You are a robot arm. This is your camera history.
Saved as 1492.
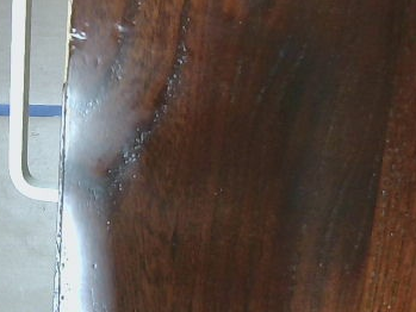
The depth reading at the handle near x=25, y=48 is 0.288 m.
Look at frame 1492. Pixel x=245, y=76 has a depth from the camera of 0.246 m.
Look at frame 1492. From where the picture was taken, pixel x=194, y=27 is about 0.239 m away.
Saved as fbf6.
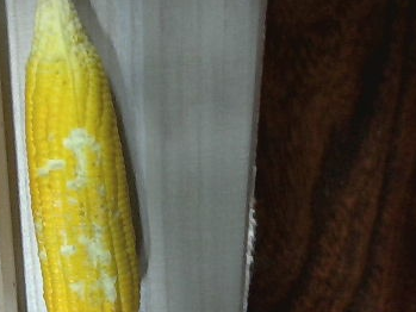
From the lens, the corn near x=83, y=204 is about 0.248 m away.
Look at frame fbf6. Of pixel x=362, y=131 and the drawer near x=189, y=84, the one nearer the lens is pixel x=362, y=131.
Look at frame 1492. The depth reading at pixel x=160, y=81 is 0.244 m.
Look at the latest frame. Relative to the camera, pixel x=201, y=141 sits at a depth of 0.295 m.
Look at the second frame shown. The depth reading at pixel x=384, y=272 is 0.206 m.
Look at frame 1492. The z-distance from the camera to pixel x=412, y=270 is 0.274 m.
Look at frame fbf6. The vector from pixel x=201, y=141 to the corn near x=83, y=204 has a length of 0.078 m.
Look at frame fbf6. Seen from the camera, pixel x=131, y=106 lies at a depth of 0.285 m.
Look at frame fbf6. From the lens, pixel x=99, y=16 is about 0.273 m away.
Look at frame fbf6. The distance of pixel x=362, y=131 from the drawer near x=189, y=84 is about 0.117 m.
